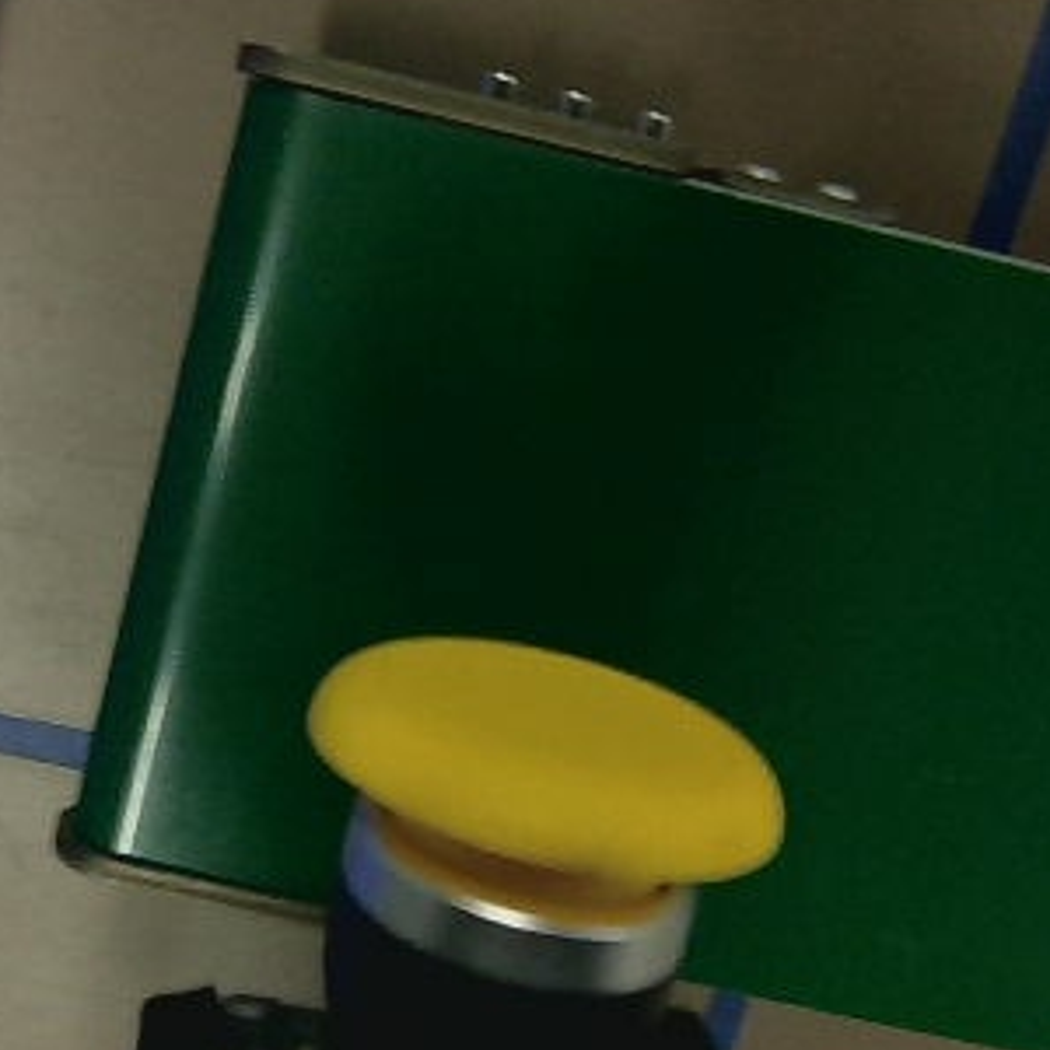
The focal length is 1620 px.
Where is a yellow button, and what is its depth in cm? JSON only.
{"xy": [558, 761], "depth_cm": 15.2}
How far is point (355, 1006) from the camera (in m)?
0.146
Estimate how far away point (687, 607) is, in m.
0.307
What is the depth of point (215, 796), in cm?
31.4
